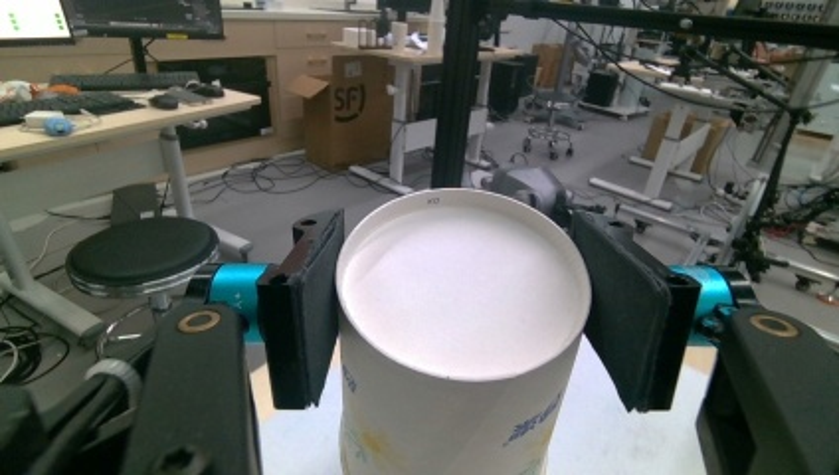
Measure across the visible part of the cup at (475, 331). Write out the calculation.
Real size ≈ 4.6 cm
Edge pixels: (339, 331), (580, 331)
Size in pixels = 580 − 339 = 241 px
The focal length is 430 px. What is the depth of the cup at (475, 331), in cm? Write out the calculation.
Distance = focal length × real size ÷ size in pixels = 430 × 4.6 ÷ 241 = 8.2 cm
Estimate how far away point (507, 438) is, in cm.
8.1
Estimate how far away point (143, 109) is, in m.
1.247
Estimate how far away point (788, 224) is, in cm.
234.0
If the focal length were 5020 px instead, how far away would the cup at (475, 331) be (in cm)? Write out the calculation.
Distance = focal length × real size ÷ size in pixels = 5020 × 4.6 ÷ 241 = 95.8 cm
